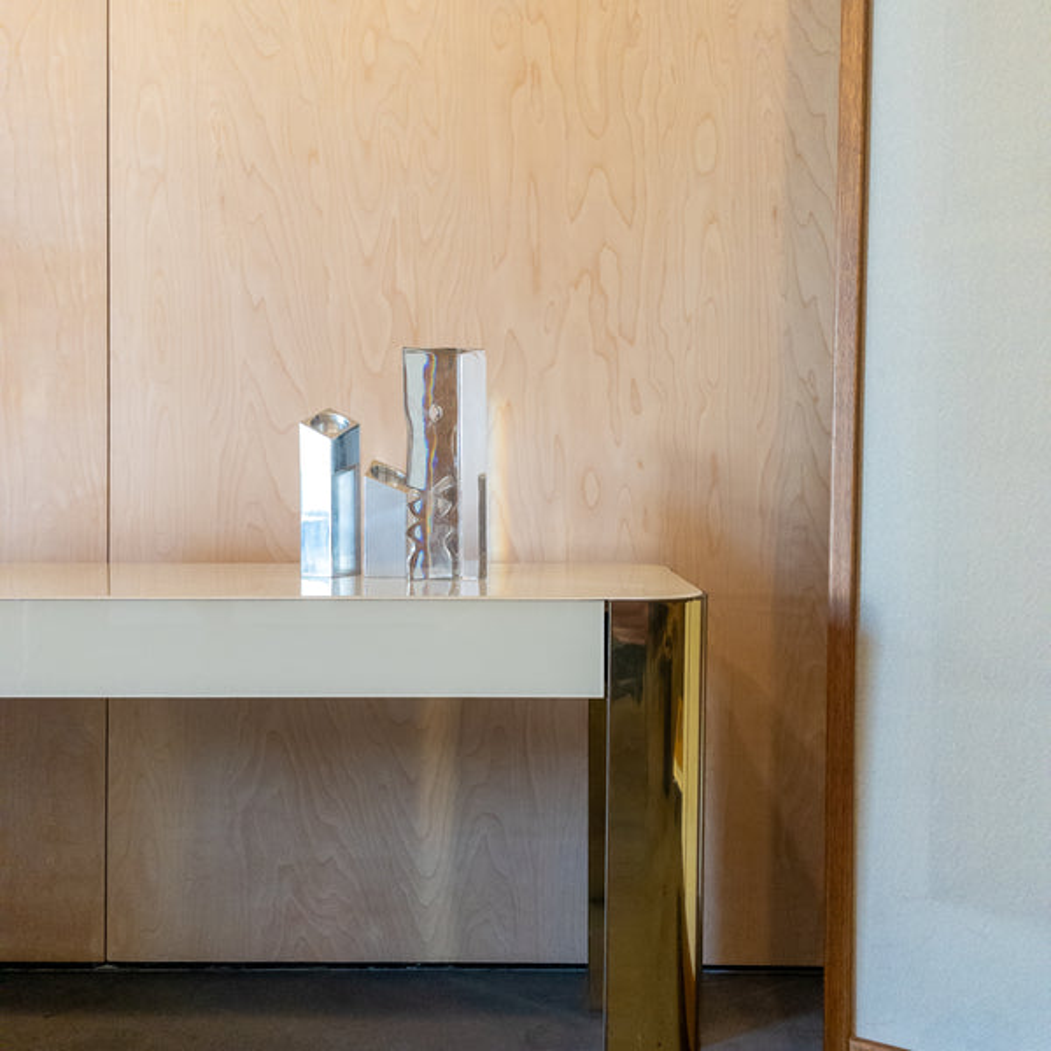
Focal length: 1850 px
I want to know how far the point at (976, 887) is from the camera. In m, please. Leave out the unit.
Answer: 2.71
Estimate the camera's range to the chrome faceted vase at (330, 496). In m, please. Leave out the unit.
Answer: 2.93
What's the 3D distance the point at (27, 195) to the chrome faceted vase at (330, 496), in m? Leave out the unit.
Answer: 0.88
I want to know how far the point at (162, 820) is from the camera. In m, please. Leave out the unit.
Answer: 3.34
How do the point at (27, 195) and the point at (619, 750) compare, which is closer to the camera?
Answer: point at (619, 750)
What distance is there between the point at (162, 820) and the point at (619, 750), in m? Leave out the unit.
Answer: 1.08
